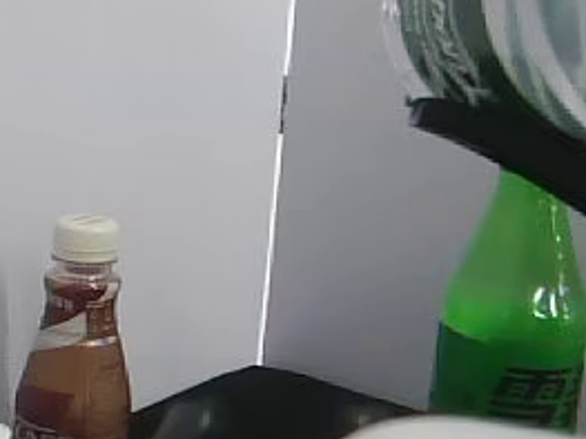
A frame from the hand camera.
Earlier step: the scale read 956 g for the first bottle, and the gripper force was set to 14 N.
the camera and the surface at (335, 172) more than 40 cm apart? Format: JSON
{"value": true}

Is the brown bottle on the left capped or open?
The brown bottle is capped.

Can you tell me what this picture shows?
A brown bottle with a pale cap and a green bottle stand by a black surface in front of plain pale panels, with a black gripper part and something green and white at the upper right.

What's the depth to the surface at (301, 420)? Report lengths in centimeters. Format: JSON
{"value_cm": 74.3}

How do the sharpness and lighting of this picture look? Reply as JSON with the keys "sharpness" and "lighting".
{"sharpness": "somewhat soft", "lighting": "bright enough to see clearly"}

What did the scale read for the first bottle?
The scale read 956 g for the first bottle.

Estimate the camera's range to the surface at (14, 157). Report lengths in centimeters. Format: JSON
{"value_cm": 58.6}

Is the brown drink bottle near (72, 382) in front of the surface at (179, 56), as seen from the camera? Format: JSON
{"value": true}

